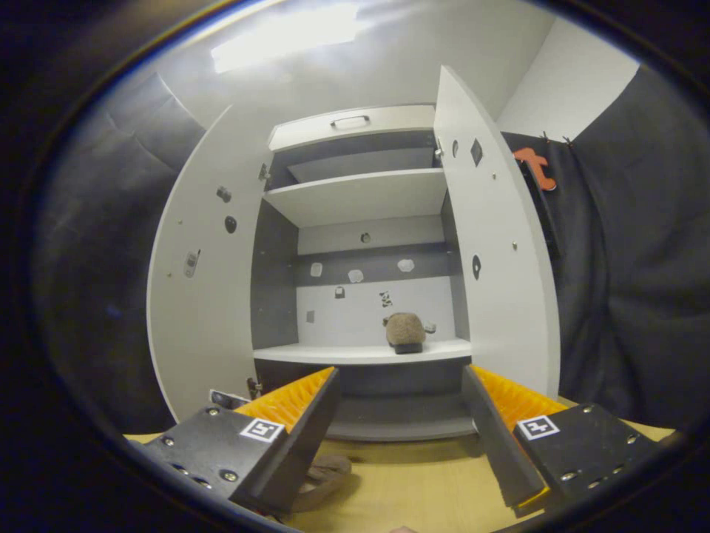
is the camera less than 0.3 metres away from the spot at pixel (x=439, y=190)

No

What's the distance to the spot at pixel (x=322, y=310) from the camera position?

0.758 metres

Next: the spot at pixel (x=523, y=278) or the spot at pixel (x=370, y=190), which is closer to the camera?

The spot at pixel (x=523, y=278)

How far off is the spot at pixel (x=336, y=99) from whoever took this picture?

1.505 metres

